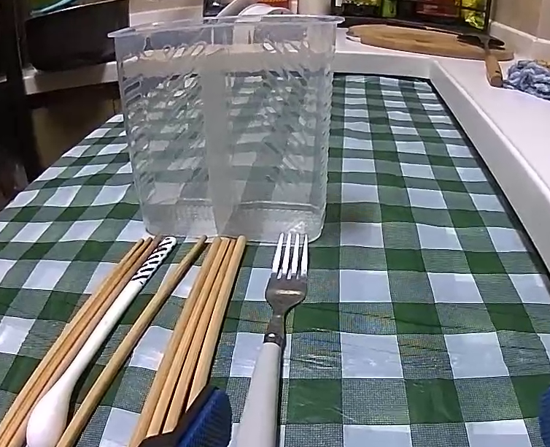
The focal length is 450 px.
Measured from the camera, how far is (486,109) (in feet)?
1.387

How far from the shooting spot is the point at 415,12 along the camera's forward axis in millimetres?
1045

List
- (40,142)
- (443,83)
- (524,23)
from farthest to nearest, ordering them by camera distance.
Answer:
(40,142) > (524,23) > (443,83)

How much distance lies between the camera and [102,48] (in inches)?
29.65

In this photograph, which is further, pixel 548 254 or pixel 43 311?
pixel 43 311

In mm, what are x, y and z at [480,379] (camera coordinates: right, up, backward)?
(101, -78, -198)

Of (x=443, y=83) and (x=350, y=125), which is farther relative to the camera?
(x=443, y=83)

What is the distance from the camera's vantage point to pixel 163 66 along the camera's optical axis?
0.269 m

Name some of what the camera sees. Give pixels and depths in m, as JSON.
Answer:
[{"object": "fork", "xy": [265, 381], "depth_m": 0.203}]

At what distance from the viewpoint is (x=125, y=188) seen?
41.2 cm

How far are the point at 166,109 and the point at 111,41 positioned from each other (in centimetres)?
59.8

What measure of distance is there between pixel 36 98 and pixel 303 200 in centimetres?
79.4

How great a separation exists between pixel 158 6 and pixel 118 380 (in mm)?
1304

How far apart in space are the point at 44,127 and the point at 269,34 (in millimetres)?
801

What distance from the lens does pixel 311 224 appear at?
311 millimetres

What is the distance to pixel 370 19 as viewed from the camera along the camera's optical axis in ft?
3.389

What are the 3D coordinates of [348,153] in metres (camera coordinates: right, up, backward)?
(0.073, 0.071, -0.449)

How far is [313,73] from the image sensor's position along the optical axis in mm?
259
